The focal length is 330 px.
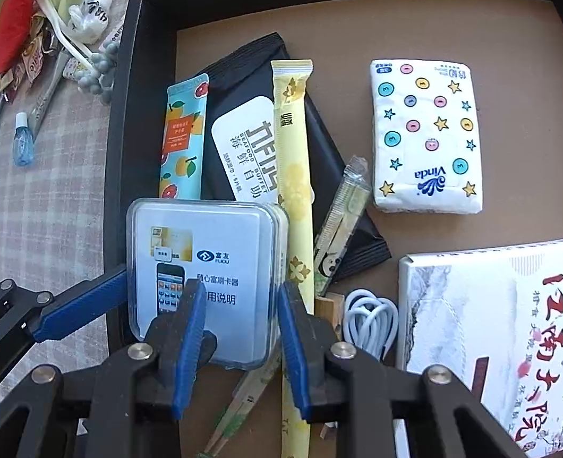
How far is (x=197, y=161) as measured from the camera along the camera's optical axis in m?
0.167

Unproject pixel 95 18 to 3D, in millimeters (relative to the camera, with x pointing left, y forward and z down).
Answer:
(151, 199, -176)

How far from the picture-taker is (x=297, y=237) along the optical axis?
0.139 metres

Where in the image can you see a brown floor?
(536,49)

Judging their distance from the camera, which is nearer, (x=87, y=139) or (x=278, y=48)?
(x=278, y=48)

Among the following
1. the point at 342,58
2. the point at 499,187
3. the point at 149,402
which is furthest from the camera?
the point at 342,58

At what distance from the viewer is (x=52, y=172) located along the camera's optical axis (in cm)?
22.8

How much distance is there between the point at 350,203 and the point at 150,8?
17.2cm

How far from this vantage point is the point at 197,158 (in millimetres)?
167

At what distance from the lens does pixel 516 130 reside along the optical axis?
0.464 ft

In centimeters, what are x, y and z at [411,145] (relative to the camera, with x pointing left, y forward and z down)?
(-5.7, 13.1, -3.5)

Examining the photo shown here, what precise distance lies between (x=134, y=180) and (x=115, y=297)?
64mm

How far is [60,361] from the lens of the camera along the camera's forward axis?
0.729 ft

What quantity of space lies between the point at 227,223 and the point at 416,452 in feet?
0.318

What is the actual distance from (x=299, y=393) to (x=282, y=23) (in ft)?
0.644

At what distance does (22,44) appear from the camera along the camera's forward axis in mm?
217

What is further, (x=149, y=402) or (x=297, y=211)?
(x=297, y=211)

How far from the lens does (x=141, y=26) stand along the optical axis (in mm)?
158
